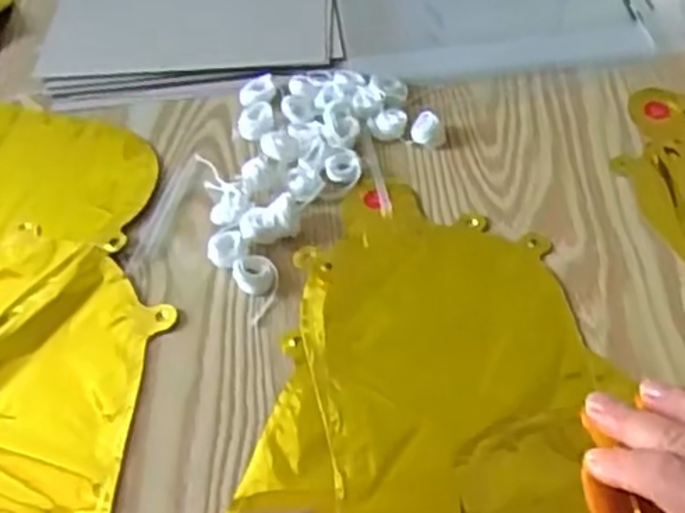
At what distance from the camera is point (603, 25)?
56.2 cm

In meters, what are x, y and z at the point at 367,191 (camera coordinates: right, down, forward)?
(0.014, -0.037, 0.475)

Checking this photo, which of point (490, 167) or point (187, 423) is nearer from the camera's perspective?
point (187, 423)

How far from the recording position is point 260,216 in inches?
17.72

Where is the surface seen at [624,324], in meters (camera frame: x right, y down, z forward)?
(0.138, 0.033, 0.402)

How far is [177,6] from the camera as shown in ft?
2.036

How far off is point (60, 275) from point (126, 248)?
1.44 inches

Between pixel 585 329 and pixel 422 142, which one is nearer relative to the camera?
pixel 585 329

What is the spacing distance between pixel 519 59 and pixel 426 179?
0.132 metres

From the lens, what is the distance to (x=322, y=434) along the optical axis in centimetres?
37.4

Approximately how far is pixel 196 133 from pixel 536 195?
0.214 m

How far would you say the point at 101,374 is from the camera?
0.402 m

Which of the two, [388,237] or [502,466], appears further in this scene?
[388,237]

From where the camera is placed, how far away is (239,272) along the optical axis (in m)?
0.434

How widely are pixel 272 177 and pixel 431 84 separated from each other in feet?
0.427

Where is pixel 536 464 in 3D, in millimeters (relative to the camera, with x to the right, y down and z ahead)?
(84, 90, 356)

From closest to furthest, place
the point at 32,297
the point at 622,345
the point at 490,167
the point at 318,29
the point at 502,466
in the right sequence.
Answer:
the point at 502,466, the point at 622,345, the point at 32,297, the point at 490,167, the point at 318,29

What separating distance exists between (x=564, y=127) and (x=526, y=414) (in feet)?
0.680

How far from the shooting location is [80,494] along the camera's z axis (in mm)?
363

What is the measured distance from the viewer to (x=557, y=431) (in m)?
0.365

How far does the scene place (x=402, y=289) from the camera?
427 millimetres

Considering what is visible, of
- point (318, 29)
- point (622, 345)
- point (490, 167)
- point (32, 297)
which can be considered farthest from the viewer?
point (318, 29)

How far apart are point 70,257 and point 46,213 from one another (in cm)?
4.1
